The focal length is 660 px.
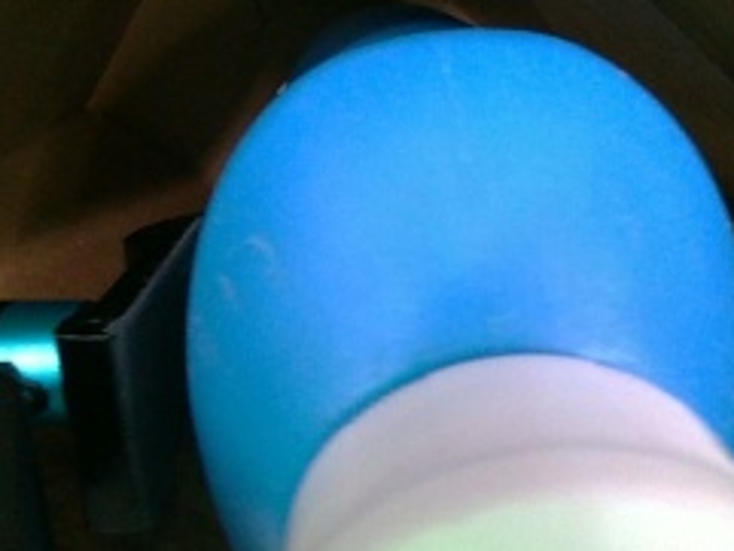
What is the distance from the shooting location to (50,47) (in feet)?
0.424

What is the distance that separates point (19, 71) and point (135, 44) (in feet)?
0.275

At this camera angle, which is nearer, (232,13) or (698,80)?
(698,80)

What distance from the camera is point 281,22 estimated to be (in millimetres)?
196

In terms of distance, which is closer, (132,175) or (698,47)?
(698,47)

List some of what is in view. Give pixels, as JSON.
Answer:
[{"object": "blue bulb", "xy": [470, 281]}]

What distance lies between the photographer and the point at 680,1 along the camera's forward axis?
75mm

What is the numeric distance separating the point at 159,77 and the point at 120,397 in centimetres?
15.3

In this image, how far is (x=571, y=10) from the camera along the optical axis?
0.368ft

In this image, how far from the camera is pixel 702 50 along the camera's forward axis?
83 millimetres

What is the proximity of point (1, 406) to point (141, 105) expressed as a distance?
157mm

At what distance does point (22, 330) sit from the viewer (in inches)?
2.95

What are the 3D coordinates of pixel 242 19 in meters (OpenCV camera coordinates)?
(-0.038, -0.077, 0.195)

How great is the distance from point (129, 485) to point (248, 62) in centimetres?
15.5

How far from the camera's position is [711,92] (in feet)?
0.318

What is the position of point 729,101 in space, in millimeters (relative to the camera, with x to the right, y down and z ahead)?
(52, -25, 94)

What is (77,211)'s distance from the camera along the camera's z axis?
14.2cm
